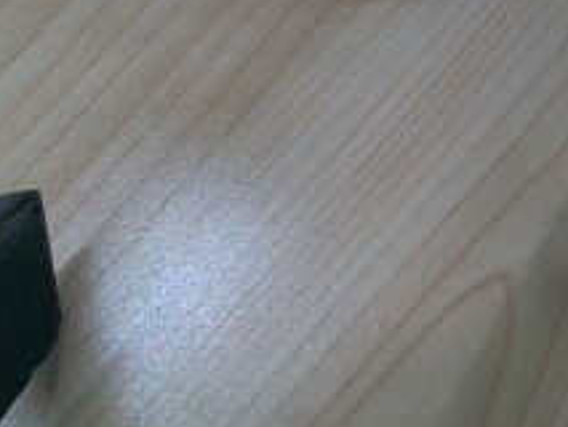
1. From where the camera is, is pixel (468, 297) the more distant one compared to pixel (65, 57)? Answer yes or no.
no
2. Which is closest to the camera between pixel (401, 20) and pixel (78, 380)?
pixel (78, 380)
3. What's the depth of pixel (86, 76) in this frame? In centimetres, please. Round it. Write numbers in words.
twelve centimetres
4. What is the distance between pixel (401, 20) and pixel (78, 380), measured point to point? In centimetres, please. Round it. Write numbers in words.
nine centimetres
5. distance from camera to pixel (252, 9)? In centimetres, please. Round it. Write numbers in words.
twelve centimetres
6. Depth estimate for pixel (508, 289), please. In centimetres, please. Round it. Write numbers in words.
ten centimetres
